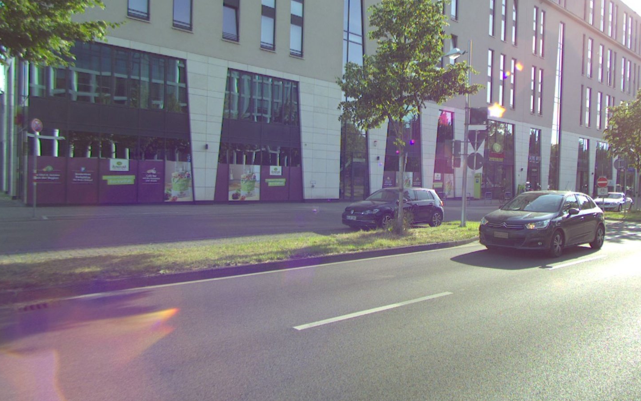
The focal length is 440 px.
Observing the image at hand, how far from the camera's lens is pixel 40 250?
9.98 metres

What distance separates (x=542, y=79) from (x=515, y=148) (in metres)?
8.71

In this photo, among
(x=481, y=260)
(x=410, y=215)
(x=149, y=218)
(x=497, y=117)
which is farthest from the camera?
(x=497, y=117)

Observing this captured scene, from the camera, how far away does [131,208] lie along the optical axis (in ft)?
63.7

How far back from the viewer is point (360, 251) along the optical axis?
30.8ft

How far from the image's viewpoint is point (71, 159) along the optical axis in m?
19.0

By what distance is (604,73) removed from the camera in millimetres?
53212

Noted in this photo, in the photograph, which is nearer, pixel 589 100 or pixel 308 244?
pixel 308 244

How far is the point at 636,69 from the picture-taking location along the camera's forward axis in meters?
59.8

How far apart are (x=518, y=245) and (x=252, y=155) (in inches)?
660

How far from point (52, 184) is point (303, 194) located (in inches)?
492

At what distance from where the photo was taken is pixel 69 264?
724cm

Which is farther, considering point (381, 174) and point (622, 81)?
point (622, 81)

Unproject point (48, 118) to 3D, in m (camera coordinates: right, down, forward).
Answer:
(-11.01, -3.23, 18.49)

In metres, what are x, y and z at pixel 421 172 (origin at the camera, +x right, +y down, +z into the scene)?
(7.58, -2.04, 32.78)

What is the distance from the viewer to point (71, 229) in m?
13.3

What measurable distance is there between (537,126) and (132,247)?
4245cm

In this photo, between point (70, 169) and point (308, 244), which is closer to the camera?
point (308, 244)

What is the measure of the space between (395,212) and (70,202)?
46.8 feet

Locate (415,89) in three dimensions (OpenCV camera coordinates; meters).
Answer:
(2.59, -2.89, 11.83)

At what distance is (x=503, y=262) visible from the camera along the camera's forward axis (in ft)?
29.4

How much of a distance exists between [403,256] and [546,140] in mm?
41369

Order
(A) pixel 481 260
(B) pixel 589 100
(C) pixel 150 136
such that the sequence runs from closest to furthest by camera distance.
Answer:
(A) pixel 481 260 < (C) pixel 150 136 < (B) pixel 589 100
